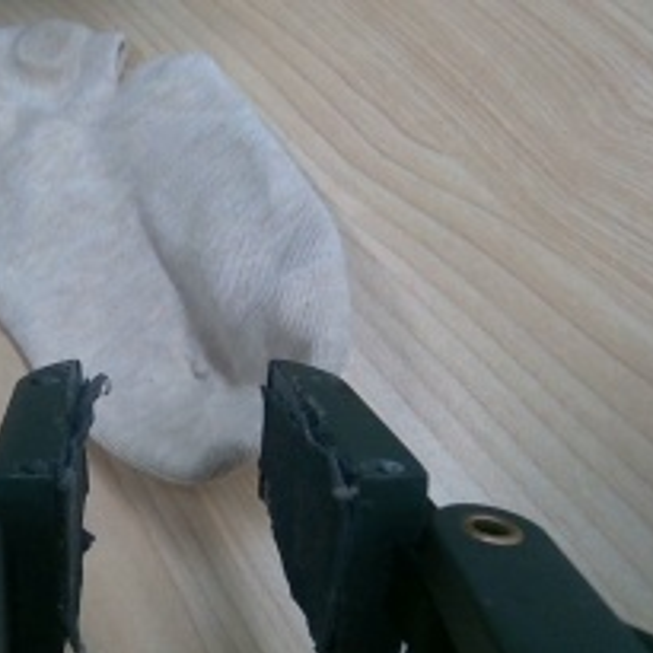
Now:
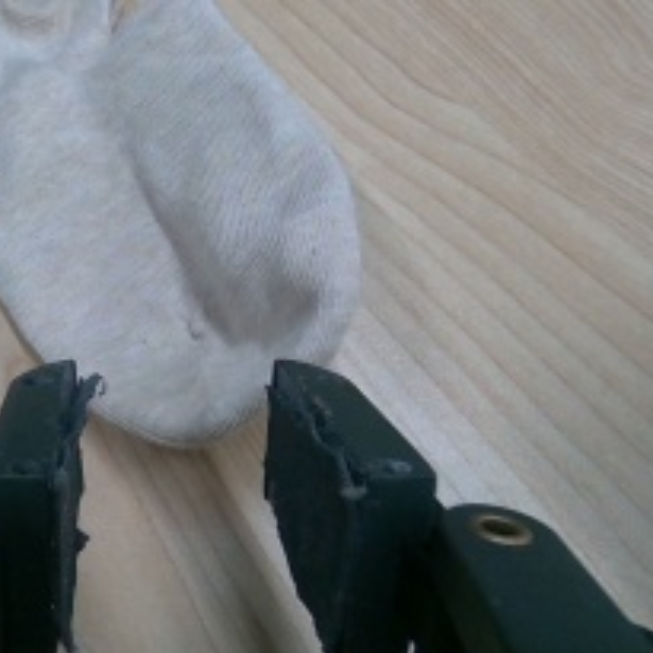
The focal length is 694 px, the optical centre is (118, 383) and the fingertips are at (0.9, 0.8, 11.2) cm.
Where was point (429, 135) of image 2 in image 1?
[417, 184]
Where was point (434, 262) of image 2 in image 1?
[422, 306]
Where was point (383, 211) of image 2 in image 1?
[374, 257]
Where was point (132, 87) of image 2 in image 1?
[139, 139]
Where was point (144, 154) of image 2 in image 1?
[150, 203]
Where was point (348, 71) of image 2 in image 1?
[342, 122]
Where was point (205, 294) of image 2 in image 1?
[208, 337]
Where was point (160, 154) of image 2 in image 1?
[165, 204]
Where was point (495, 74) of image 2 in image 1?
[479, 127]
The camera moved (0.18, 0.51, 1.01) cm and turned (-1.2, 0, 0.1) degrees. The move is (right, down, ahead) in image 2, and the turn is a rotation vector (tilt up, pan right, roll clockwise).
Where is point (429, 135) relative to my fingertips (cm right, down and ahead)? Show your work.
Match in image 1: (417, 184)
Lens distortion: small
Corrected for the turn = (417, 184) rotated by (1.2, 0, -0.1) degrees = (419, 168)
Disparity in y = 168 - 135 = 33 px
Pixels from centre = 168 - 383 = -215 px
Depth = (focal length * move down - pixels from centre * move ahead) / disparity = (694 * 0.51 - (-215) * 1.01) / 33 = (353.94 - (-217.15)) / 33 = 571.09 / 33 = 17.3 cm
Right of the camera = (x - centre x) * depth / focal length = (429 - 118) * 17.3 / 694 = 7.8 cm
Down from the camera = (y - centre y) * depth / focal length = (135 - 383) * 17.3 / 694 = -6.2 cm
From the fingertips = (right, down, depth) - fingertips = (7.8, -6.2, 17.3) - (0.9, 0.8, 11.2) = (6.9, -7.0, 6.1) cm
Is that point where the fingertips would close? no
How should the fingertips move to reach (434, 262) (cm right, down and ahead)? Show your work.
Match in image 1: (422, 306)
Lens distortion: small
Corrected for the turn = (422, 306) rotated by (1.2, 0, -0.1) degrees = (423, 291)
Disparity in y = 291 - 262 = 29 px
Pixels from centre = 291 - 383 = -92 px
Depth = (focal length * move down - pixels from centre * move ahead) / disparity = (694 * 0.51 - (-92) * 1.01) / 29 = (353.94 - (-92.92)) / 29 = 446.86 / 29 = 15.4 cm
Right of the camera = (x - centre x) * depth / focal length = (434 - 118) * 15.4 / 694 = 7.0 cm
Down from the camera = (y - centre y) * depth / focal length = (262 - 383) * 15.4 / 694 = -2.7 cm
From the fingertips = (right, down, depth) - fingertips = (7.0, -2.7, 15.4) - (0.9, 0.8, 11.2) = (6.1, -3.5, 4.2) cm
Is that point where the fingertips would close? no
